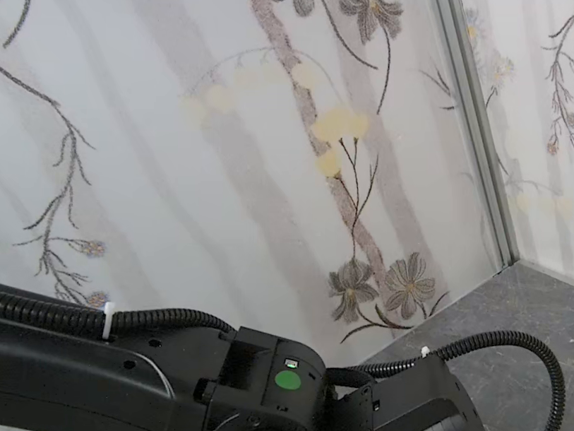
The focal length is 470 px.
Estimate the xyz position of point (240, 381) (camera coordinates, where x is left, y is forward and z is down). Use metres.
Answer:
(0.024, 0.286, 0.089)

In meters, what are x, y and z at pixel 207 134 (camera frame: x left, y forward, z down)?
(0.094, 0.723, -0.099)

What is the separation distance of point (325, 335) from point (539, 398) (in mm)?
382

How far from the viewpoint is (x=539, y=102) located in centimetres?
64.5

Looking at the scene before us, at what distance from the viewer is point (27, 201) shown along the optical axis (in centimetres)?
69.5

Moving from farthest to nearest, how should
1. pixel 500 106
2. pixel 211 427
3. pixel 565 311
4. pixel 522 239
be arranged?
1. pixel 522 239
2. pixel 500 106
3. pixel 565 311
4. pixel 211 427

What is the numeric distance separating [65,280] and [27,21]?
0.926ft

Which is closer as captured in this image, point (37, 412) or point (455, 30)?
point (37, 412)

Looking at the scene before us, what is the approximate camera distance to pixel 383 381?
29.8 centimetres

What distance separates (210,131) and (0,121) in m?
0.217

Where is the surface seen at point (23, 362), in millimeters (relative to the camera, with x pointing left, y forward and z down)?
(123, 279, 70)

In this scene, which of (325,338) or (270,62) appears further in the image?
(325,338)

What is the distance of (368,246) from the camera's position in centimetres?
79.9

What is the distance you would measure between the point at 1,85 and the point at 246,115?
0.259 metres

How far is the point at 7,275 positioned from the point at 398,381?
0.571 meters

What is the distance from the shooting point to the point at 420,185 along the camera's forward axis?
80.0 centimetres

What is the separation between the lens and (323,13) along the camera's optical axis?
724 mm

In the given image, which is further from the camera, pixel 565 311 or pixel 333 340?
pixel 333 340

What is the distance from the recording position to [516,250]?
83.3 cm

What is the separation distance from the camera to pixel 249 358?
12.09 inches

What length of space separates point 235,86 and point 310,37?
124 millimetres

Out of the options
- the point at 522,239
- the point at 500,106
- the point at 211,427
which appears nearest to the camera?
the point at 211,427

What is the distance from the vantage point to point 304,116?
74.3 centimetres
